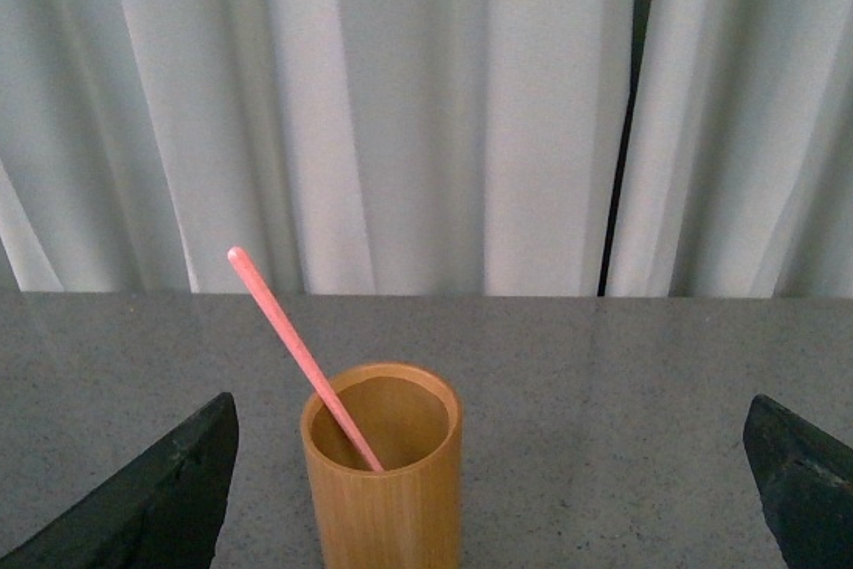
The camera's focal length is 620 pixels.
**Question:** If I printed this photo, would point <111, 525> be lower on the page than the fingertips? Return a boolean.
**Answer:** true

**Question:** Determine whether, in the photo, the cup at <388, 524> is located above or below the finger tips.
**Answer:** below

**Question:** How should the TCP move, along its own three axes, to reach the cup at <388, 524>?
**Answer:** left 2.8 cm, down 18.0 cm, forward 11.7 cm

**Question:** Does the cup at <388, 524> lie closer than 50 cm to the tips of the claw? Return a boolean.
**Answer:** true

